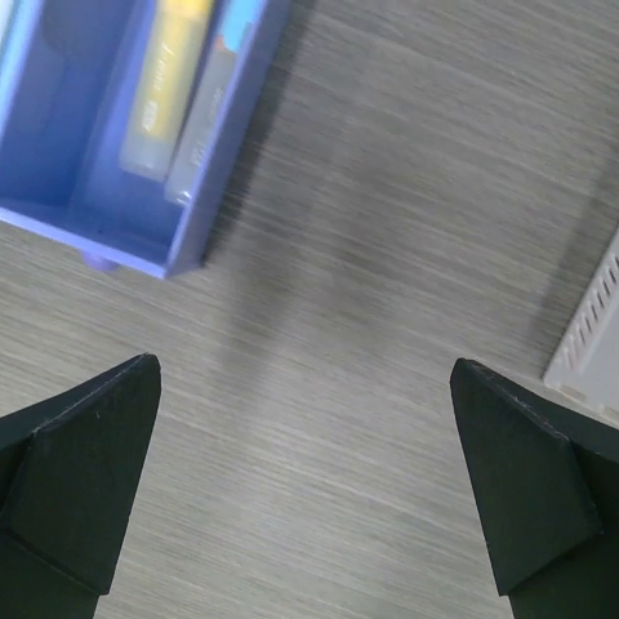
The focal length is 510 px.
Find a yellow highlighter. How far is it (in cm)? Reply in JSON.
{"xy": [179, 25], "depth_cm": 22.5}
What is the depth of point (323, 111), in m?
0.249
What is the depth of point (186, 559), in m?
0.271
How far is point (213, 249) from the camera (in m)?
0.255
